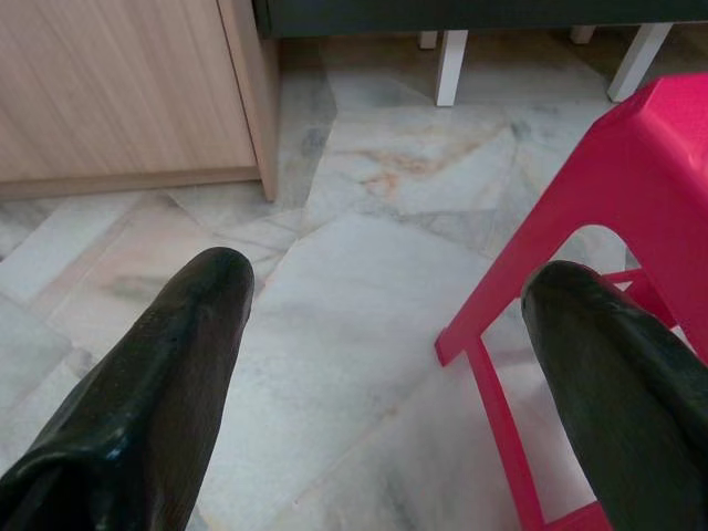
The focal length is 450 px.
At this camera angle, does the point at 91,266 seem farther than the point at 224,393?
Yes

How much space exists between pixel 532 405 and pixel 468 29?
628 millimetres

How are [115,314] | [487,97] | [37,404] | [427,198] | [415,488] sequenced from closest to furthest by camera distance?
[415,488] → [37,404] → [115,314] → [427,198] → [487,97]

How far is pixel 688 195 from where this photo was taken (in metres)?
0.246

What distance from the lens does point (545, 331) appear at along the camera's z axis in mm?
93

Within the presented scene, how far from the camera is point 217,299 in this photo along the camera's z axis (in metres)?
0.080

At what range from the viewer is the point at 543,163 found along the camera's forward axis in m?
0.909

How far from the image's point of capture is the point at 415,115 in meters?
0.996

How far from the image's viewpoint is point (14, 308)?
72.1 centimetres

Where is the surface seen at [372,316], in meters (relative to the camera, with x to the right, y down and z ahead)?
(0.024, 0.079, 0.708)

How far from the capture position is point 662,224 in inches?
10.31

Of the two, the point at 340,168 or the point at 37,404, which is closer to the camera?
the point at 37,404

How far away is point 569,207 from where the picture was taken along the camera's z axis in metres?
0.344

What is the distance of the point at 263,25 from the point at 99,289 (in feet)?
1.694

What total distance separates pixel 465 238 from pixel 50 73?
0.674 meters

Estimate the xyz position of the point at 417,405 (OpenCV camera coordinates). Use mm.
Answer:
(85, 194, 627)

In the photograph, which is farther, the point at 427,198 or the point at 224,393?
the point at 427,198

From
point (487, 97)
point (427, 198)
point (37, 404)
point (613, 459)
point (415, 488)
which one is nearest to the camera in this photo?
point (613, 459)

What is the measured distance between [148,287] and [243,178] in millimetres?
251

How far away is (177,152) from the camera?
2.403 feet

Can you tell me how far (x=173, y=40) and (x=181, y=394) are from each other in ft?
2.096

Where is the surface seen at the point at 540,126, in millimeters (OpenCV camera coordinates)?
(401, -307, 973)

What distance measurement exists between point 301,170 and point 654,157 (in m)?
0.706
